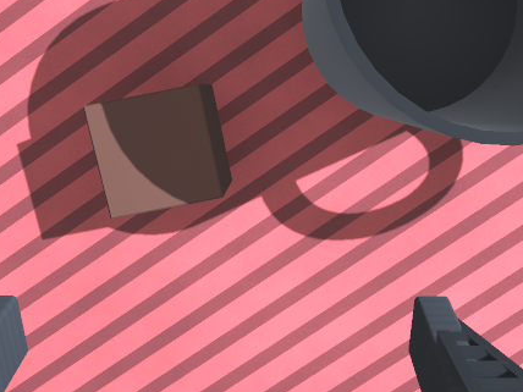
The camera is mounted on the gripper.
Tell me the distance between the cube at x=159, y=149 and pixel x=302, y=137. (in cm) 6.2 centimetres
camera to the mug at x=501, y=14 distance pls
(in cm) 21.3 centimetres
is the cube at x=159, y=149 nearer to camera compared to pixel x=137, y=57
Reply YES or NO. YES
